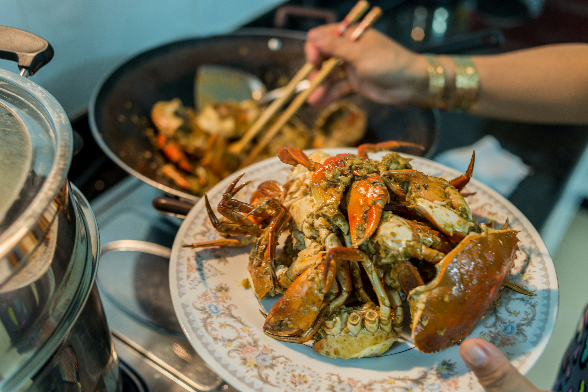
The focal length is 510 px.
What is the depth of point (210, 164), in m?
0.535
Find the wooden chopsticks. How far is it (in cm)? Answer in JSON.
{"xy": [311, 87], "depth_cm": 53.9}
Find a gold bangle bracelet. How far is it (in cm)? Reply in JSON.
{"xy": [465, 83], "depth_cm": 52.8}
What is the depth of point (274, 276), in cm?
34.1
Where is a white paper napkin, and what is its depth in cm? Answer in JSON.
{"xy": [489, 164], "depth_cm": 56.1}
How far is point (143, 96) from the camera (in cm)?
56.6
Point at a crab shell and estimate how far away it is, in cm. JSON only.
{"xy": [461, 289], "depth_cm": 31.2}
